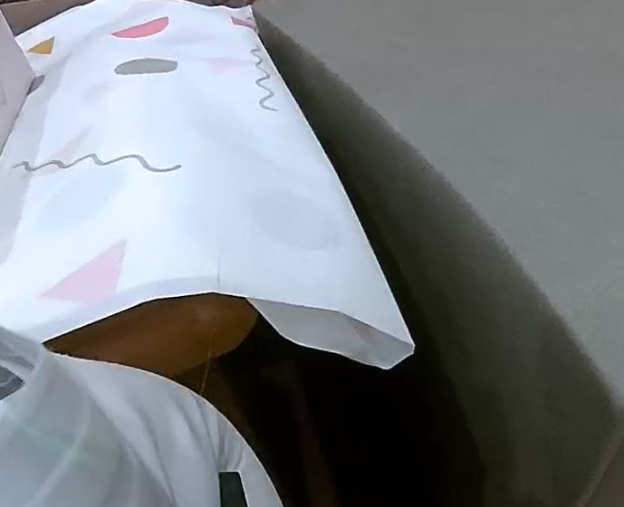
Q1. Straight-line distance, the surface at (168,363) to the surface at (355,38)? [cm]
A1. 23.7

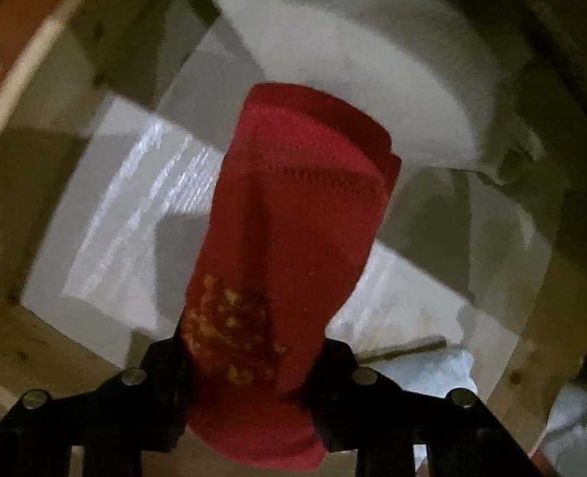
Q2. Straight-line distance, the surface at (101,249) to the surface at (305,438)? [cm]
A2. 12.6

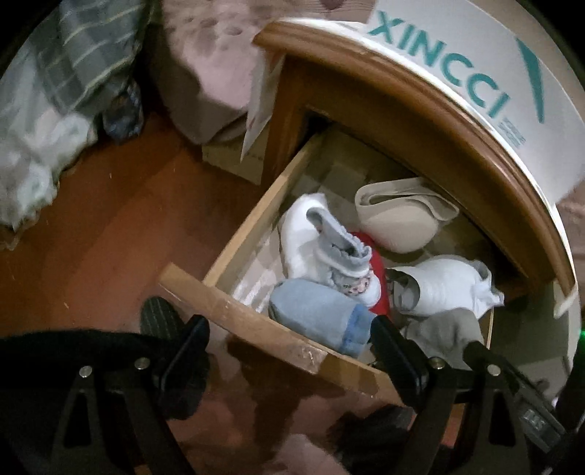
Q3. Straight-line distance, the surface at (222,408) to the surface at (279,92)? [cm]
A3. 58.9

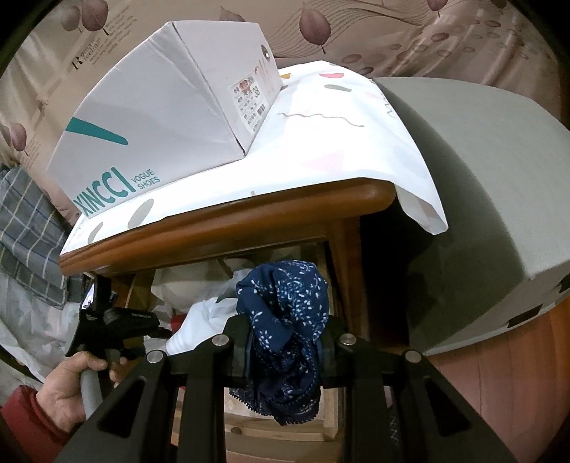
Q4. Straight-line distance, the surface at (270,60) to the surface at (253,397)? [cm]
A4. 34.6

